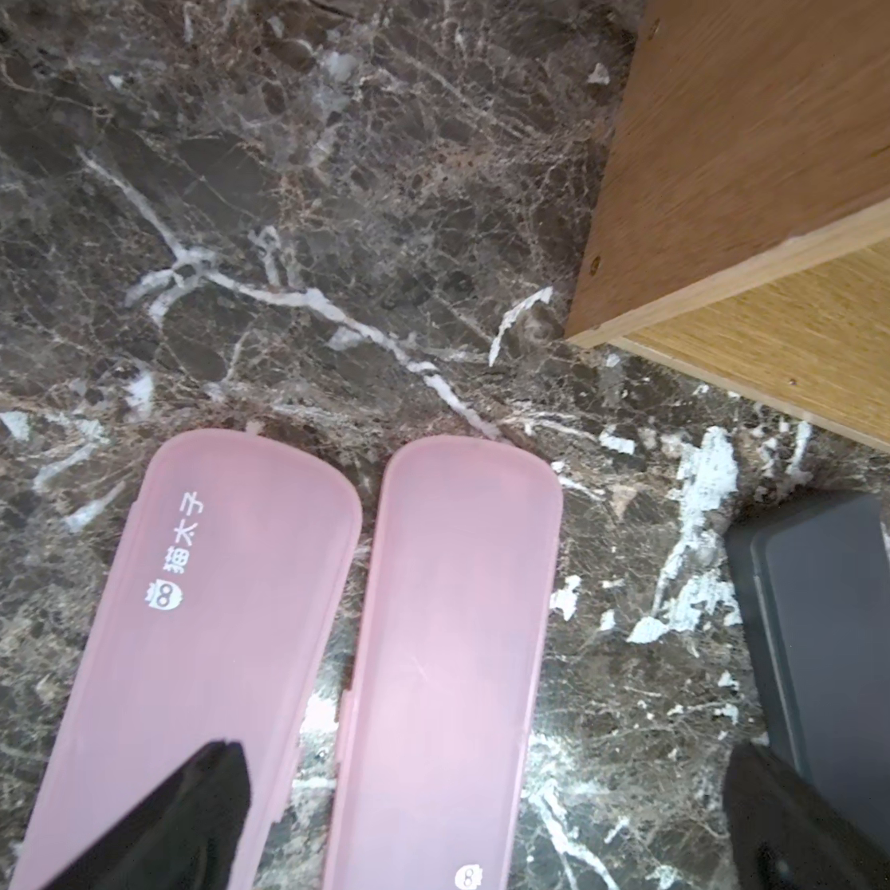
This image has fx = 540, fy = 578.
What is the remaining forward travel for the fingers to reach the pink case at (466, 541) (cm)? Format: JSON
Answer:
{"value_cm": 11.0}
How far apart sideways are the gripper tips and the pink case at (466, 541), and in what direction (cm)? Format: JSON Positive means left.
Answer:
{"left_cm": 0.7}
